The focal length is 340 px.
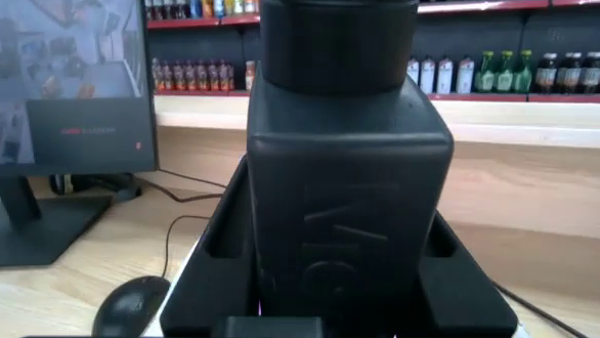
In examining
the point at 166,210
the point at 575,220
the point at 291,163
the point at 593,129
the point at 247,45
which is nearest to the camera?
the point at 291,163

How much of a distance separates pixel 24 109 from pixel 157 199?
231 mm

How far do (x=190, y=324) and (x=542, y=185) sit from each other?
1.692 ft

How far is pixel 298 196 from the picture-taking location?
58 millimetres

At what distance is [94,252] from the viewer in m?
0.45

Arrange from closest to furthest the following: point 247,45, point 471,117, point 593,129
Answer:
1. point 593,129
2. point 471,117
3. point 247,45

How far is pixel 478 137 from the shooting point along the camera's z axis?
0.35 meters

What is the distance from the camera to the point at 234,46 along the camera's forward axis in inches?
77.45

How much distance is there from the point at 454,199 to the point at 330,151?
0.49 metres

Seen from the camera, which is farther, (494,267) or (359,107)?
(494,267)

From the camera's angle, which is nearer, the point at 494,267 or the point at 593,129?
the point at 593,129

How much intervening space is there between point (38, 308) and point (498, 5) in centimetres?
188.8

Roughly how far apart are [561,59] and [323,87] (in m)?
2.03

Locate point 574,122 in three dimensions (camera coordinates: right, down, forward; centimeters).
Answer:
(28.1, -4.8, 34.4)

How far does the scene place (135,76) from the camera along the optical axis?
429mm

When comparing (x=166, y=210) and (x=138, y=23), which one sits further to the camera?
(x=166, y=210)

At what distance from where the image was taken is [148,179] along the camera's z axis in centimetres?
63.3

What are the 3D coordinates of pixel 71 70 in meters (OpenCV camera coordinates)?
(-0.299, -0.129, 0.427)

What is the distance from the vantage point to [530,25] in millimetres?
1588

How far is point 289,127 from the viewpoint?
0.06 metres

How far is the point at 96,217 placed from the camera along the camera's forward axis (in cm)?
52.1

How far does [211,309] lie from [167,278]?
380mm

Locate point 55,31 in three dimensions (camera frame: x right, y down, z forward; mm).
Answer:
(-315, -178, 422)
